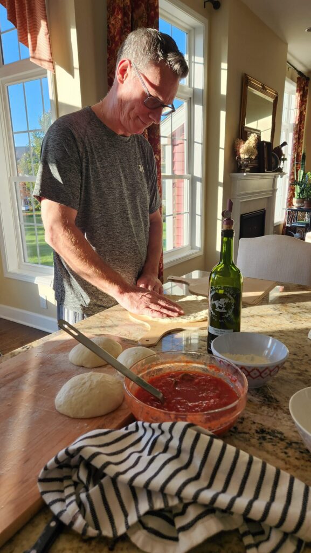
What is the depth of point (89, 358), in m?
0.938
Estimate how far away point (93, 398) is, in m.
0.744
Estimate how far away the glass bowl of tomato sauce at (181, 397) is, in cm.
70.4
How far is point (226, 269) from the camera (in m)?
0.915
